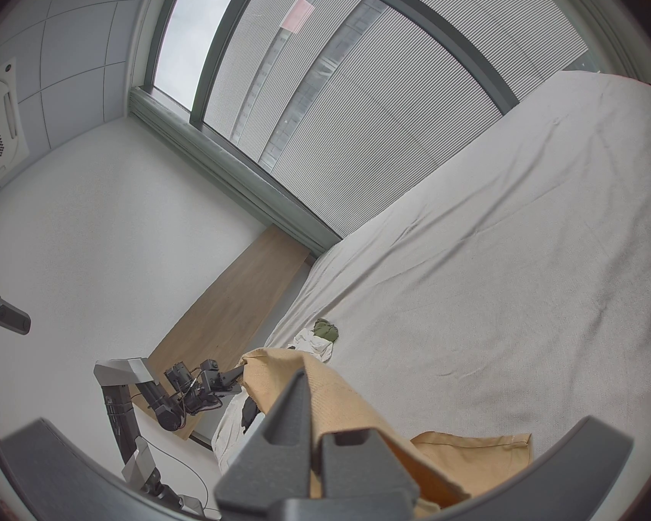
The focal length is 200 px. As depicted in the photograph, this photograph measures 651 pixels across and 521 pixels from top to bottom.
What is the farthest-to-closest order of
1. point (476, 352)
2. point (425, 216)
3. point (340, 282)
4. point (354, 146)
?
1. point (354, 146)
2. point (340, 282)
3. point (425, 216)
4. point (476, 352)

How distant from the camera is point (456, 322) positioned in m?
0.30

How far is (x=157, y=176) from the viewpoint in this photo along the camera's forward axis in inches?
46.89

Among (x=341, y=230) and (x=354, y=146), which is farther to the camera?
(x=341, y=230)

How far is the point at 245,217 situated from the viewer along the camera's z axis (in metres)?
1.53

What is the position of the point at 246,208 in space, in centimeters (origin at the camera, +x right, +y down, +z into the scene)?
(-65.8, -44.1, 155.1)

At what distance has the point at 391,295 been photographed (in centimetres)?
52.2

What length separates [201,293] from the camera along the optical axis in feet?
3.49

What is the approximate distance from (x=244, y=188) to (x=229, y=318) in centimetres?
94.7

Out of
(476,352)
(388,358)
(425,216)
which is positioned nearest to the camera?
(476,352)

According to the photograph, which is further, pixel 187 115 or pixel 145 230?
pixel 187 115

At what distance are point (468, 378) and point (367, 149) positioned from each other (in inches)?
48.05

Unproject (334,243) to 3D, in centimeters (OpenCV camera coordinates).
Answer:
(6.7, -13.1, 150.4)

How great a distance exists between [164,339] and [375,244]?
1.17m

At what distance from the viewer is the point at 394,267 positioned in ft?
1.99

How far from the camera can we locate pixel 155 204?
1106 millimetres

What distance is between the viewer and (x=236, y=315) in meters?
1.07

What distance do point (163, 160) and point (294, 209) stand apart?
1.27 metres

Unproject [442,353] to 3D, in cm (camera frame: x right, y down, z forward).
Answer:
(19.8, 15.4, 28.6)

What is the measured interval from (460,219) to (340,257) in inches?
29.14

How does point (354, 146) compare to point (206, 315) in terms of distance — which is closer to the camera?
point (206, 315)

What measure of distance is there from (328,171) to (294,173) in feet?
0.89

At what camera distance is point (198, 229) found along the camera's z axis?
4.070ft
